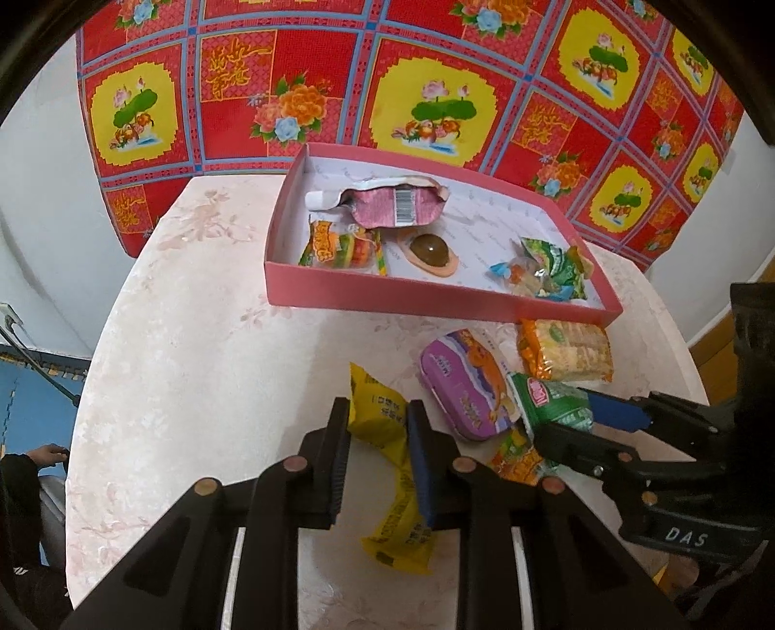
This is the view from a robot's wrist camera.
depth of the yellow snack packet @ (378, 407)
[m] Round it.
0.11 m
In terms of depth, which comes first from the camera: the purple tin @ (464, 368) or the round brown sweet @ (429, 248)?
the purple tin
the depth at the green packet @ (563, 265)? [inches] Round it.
8 in
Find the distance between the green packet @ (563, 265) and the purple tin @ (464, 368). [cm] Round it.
14 cm
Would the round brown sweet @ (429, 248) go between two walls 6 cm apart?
yes
